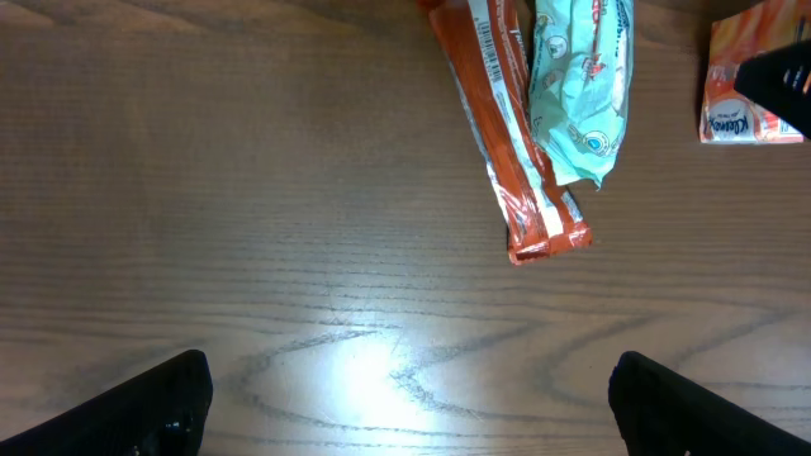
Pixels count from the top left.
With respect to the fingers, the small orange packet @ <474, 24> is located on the right.
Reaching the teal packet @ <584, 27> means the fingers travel 9 centimetres right, 7 centimetres up and 16 centimetres forward.
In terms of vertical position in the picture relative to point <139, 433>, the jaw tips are further up.
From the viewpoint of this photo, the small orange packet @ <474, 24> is 21 centimetres away.
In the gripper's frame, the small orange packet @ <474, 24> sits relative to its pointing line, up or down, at 7 centimetres up.
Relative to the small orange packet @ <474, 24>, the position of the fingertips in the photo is lower.
